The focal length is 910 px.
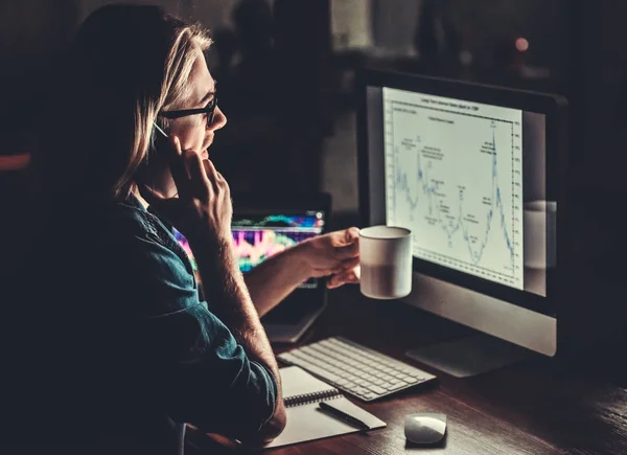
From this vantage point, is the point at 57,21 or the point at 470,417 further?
the point at 57,21

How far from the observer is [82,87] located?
47.8 inches

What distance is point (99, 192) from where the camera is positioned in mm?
1242

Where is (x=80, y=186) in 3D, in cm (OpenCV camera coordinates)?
(-32, -6, 124)

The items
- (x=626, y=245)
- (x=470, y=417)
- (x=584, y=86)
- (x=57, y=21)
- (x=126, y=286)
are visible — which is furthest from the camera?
(x=584, y=86)

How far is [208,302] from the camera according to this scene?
135cm

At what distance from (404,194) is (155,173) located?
0.54m

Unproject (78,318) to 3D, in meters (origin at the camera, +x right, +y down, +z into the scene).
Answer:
(-0.31, 0.12, 1.18)

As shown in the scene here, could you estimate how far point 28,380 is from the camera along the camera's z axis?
1.19 metres

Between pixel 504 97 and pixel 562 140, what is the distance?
0.12 m

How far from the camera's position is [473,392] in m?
1.49

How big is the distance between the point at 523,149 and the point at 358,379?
47 cm

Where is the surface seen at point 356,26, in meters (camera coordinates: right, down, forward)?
(0.21, -0.96, 4.32)

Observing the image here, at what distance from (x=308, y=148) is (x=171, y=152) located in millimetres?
1297

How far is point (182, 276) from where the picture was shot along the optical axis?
1.24 metres

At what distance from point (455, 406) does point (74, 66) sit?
77cm

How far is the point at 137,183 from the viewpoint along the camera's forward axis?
1328 millimetres

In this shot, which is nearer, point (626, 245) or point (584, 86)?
point (626, 245)

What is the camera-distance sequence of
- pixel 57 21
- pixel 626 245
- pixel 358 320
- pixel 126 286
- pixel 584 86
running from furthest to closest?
1. pixel 584 86
2. pixel 57 21
3. pixel 626 245
4. pixel 358 320
5. pixel 126 286

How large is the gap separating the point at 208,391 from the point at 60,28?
2168 millimetres

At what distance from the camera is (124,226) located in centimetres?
121

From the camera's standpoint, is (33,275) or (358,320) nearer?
(33,275)

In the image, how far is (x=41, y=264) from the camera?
3.91 feet
